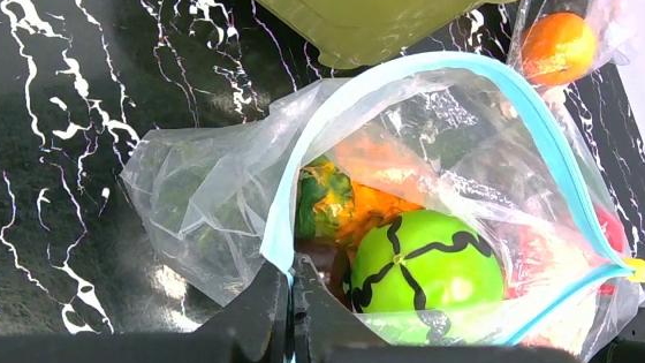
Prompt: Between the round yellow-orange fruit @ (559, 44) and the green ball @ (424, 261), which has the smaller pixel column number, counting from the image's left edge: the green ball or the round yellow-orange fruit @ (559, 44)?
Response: the green ball

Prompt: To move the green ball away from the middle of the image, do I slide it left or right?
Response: right

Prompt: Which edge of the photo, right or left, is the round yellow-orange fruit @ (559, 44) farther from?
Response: left

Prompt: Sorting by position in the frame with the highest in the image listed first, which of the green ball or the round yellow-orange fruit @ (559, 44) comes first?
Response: the round yellow-orange fruit

